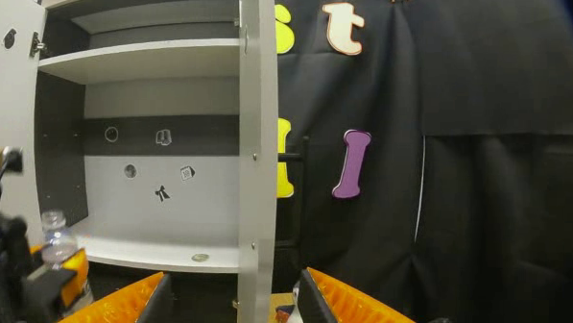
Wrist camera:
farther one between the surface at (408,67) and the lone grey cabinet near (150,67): surface at (408,67)
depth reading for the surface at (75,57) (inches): 16.7
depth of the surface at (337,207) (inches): 43.5
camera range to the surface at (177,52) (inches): 18.8
